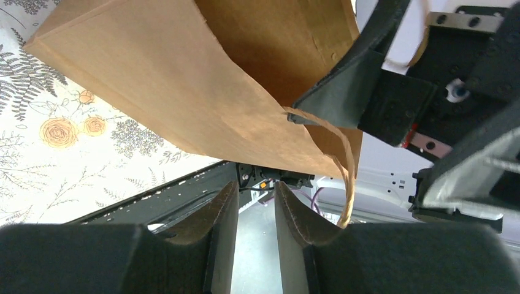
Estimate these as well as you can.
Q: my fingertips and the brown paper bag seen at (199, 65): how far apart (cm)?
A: about 9.2 centimeters
